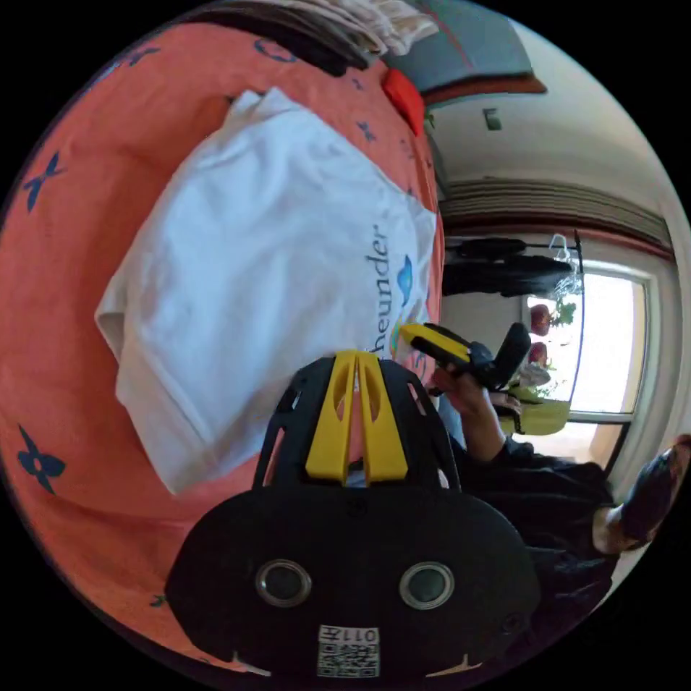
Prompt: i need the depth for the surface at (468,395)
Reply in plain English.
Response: Along the camera's viewing axis, the surface at (468,395) is 25.6cm out.

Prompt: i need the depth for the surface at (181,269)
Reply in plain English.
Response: Along the camera's viewing axis, the surface at (181,269) is 7.2cm out.

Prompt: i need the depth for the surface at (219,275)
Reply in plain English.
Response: Along the camera's viewing axis, the surface at (219,275) is 8.7cm out.

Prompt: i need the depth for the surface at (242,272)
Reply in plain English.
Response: Along the camera's viewing axis, the surface at (242,272) is 9.6cm out.

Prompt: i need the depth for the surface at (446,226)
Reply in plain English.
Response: Along the camera's viewing axis, the surface at (446,226) is 118.5cm out.

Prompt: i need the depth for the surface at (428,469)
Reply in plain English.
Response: Along the camera's viewing axis, the surface at (428,469) is 5.9cm out.

